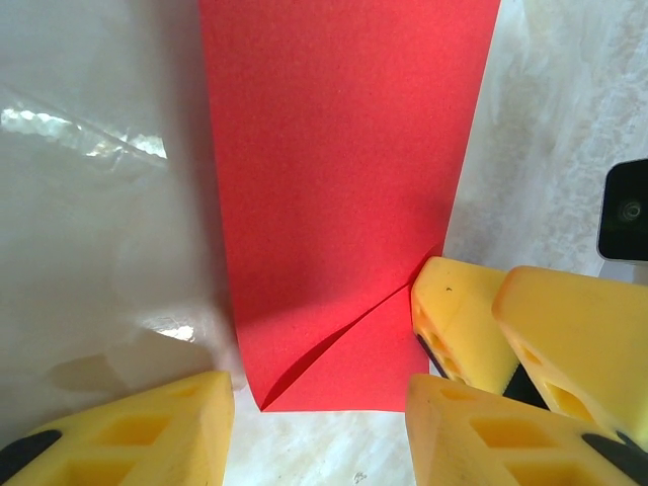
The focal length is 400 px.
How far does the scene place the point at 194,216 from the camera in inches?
3.04

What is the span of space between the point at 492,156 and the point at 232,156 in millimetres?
127

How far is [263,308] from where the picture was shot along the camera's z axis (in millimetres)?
97

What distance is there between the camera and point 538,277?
0.083 metres

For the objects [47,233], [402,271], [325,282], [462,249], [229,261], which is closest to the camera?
[47,233]

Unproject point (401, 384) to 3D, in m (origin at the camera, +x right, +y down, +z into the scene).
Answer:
(0.034, 0.056, 0.163)

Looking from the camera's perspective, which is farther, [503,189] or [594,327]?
[503,189]

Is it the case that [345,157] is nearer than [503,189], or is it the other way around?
[345,157]

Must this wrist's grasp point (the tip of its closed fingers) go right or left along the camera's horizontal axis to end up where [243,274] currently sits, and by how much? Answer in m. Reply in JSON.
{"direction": "left", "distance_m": 0.017}

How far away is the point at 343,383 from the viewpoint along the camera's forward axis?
13.2cm

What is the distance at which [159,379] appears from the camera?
0.084 m

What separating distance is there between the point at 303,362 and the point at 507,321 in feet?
0.184

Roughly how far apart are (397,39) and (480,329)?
0.088 m

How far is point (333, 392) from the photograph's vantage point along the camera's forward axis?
5.15 inches

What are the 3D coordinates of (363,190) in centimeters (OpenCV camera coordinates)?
(1.2, -1.5, 10.7)

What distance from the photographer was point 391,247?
124 millimetres

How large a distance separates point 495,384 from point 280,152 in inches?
3.81

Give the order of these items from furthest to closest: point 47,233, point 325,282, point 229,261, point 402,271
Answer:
point 402,271 → point 325,282 → point 229,261 → point 47,233

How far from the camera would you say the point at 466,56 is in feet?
0.405

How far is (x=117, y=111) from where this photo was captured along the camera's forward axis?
0.202 ft

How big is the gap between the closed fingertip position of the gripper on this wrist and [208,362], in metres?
0.027

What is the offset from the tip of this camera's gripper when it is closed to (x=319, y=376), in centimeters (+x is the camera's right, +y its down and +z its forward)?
(0.0, 0.5, 2.8)

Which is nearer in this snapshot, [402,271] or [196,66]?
[196,66]

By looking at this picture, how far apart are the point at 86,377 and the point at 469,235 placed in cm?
15.1

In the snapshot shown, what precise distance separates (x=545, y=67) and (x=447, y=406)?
0.546 ft

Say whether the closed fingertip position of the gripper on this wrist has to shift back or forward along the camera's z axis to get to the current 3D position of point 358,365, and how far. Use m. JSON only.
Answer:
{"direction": "forward", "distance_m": 0.041}

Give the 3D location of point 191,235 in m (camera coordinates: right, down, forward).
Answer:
(-0.025, -0.002, 0.078)
